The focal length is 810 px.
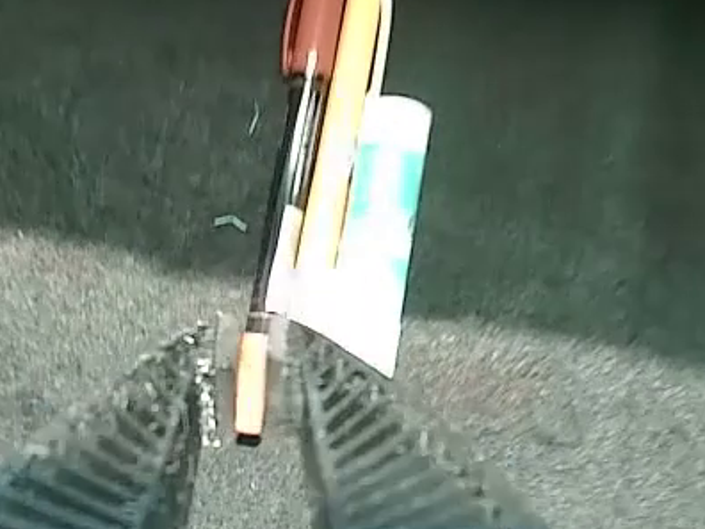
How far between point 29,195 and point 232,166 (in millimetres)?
60

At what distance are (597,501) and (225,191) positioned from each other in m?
0.134

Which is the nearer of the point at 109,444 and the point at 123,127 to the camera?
the point at 109,444

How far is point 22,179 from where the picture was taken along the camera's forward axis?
0.750 ft

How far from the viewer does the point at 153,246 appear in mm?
232

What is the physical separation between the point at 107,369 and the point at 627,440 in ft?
0.481

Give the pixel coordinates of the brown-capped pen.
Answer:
(294, 141)

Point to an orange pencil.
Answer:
[348, 89]

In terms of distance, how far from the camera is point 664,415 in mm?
242

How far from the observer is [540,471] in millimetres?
235

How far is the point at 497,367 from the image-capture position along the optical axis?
9.38 inches

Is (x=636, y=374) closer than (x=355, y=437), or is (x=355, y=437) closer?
(x=355, y=437)

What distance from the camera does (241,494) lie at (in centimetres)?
22.5

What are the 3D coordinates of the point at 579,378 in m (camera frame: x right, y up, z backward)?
(0.064, -0.032, -0.241)

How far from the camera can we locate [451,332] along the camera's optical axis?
0.239 metres

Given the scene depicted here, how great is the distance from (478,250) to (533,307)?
0.022m

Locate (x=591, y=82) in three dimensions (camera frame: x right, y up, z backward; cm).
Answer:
(7.4, 5.7, -25.7)

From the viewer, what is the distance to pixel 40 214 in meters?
0.229

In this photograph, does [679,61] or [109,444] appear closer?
[109,444]
